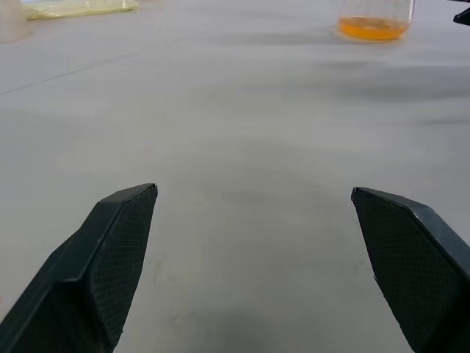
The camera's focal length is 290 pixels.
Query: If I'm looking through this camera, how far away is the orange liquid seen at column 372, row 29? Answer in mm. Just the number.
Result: 374
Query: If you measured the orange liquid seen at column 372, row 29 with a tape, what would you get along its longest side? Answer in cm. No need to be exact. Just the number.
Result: 9
